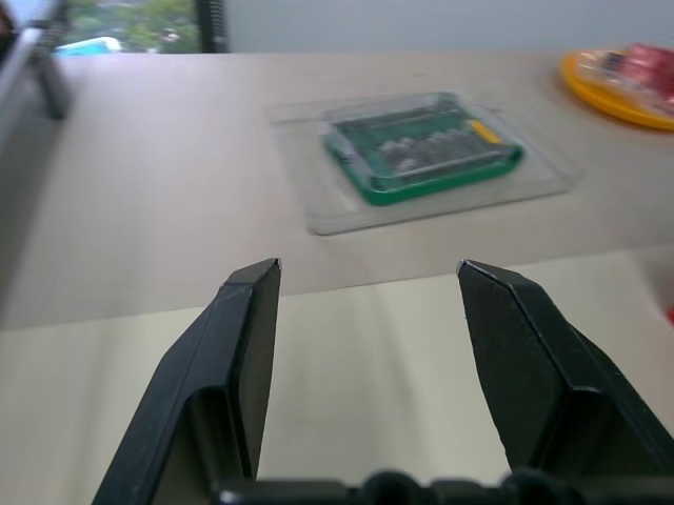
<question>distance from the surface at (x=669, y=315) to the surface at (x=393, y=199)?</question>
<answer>7.6 inches.</answer>
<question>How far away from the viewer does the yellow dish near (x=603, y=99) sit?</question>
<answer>16.8 inches.</answer>
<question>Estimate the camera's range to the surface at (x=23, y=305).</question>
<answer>9.3 inches.</answer>
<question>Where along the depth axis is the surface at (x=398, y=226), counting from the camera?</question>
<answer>12.0 inches.</answer>
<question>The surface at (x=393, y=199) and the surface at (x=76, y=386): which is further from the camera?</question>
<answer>The surface at (x=393, y=199).</answer>
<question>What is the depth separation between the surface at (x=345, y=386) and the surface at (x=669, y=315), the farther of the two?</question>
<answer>1.7 inches.</answer>
